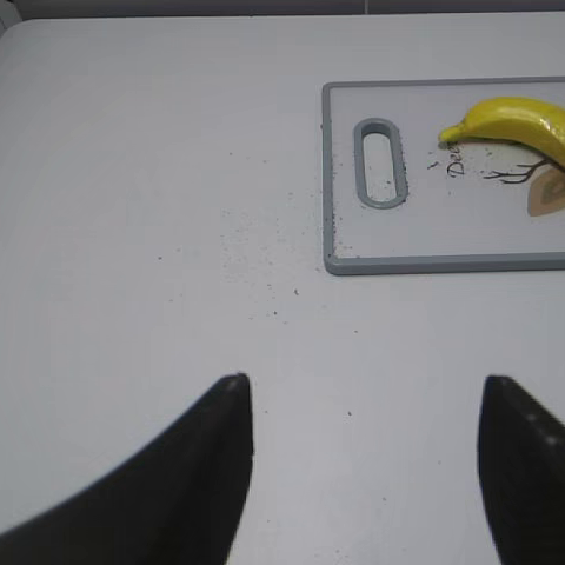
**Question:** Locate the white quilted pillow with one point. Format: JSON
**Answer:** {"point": null}

